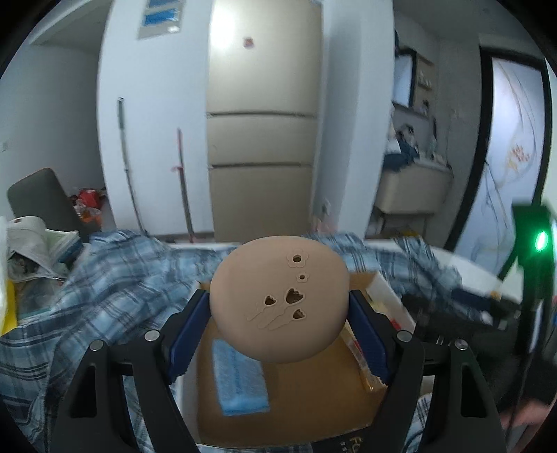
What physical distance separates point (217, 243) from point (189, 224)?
0.879ft

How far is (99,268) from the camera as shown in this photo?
23.9 cm

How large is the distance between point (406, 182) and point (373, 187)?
27.3 cm

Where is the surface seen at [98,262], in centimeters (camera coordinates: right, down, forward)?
(-28.2, 4.2, 24.6)

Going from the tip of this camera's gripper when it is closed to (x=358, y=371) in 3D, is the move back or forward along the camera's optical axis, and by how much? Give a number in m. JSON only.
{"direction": "forward", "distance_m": 0.054}

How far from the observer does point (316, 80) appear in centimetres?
79.6

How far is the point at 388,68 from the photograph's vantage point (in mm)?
839

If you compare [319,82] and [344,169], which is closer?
[319,82]

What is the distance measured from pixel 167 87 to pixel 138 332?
1481 millimetres

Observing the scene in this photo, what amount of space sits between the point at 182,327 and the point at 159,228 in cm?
173.7

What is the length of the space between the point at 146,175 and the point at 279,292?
161.2 cm

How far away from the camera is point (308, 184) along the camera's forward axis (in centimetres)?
107.7

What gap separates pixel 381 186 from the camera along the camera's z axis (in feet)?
4.357

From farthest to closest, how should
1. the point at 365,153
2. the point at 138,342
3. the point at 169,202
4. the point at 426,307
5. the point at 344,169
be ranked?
the point at 169,202, the point at 344,169, the point at 365,153, the point at 426,307, the point at 138,342

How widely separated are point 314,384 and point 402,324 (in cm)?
12.5

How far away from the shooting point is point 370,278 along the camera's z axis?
0.275 meters

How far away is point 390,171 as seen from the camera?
1227mm

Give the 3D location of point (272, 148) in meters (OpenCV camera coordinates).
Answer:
(-0.029, -0.403, 0.946)

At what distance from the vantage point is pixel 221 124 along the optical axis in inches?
33.02

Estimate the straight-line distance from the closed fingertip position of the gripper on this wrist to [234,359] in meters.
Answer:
0.099

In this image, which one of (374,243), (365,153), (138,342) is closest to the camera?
(138,342)

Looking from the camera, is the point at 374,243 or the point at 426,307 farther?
the point at 374,243

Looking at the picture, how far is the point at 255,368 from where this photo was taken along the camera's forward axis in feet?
0.545

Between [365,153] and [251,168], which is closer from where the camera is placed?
[251,168]

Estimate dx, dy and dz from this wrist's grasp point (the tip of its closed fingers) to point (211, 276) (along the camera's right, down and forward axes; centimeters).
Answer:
(-9.4, 2.3, 15.5)

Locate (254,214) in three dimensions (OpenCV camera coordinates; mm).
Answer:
(-127, -105, 1107)

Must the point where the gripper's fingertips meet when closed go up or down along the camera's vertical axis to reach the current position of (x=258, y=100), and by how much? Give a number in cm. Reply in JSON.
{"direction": "up", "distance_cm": 62.8}
